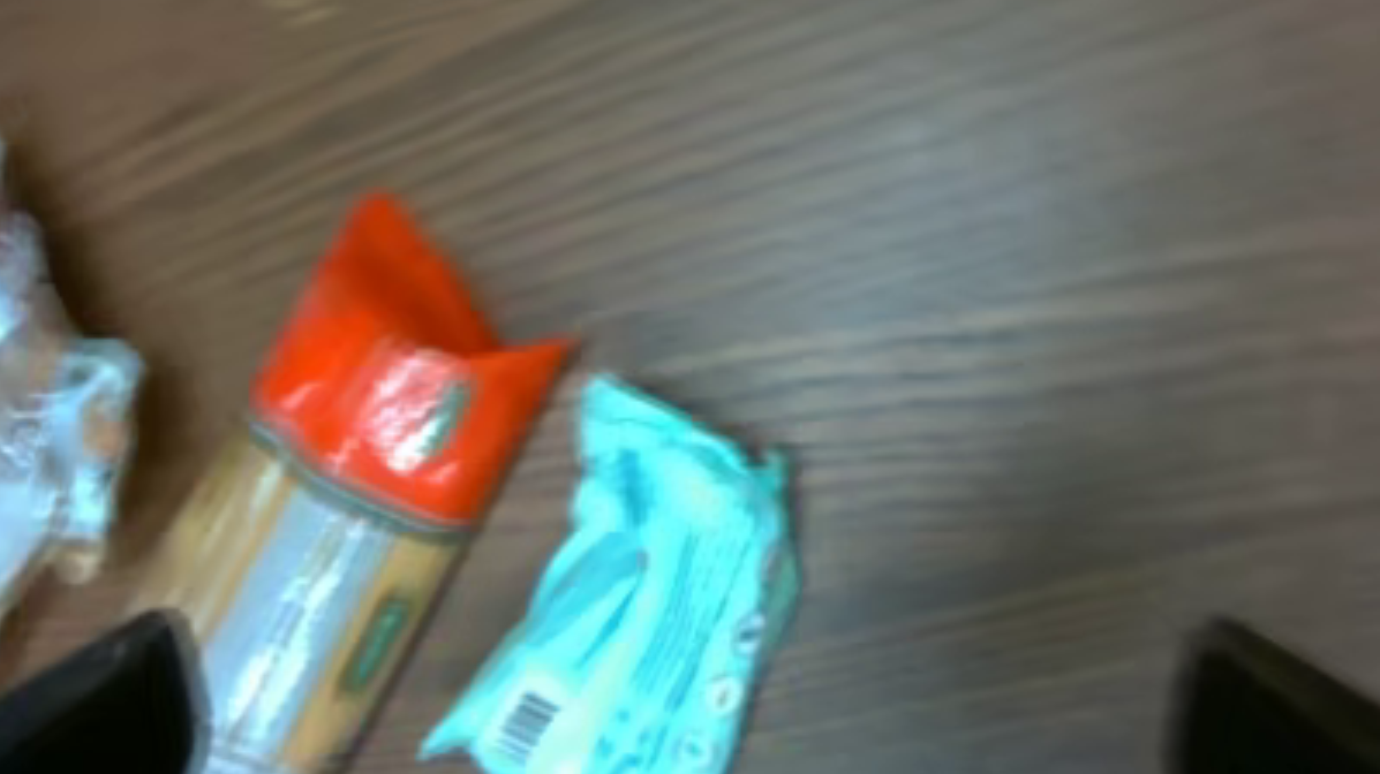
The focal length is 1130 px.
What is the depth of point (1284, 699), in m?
0.078
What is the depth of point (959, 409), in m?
0.316
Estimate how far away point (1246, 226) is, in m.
0.305
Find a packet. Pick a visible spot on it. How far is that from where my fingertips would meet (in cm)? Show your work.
Where the fingertips would meet: pixel (678, 675), depth ~ 9.5 cm
Packet: pixel (596, 720), depth ~ 30.2 cm
Ahead = object depth - fingertip depth = 30.2 - 9.5 = 20.7 cm
Right of the fingertips ~ -2.3 cm
Down from the fingertips ~ 8.8 cm
Total distance = sqrt(ahead**2 + right**2 + down**2) = sqrt(20.7**2 + (-2.3)**2 + 8.8**2) = 22.6 cm
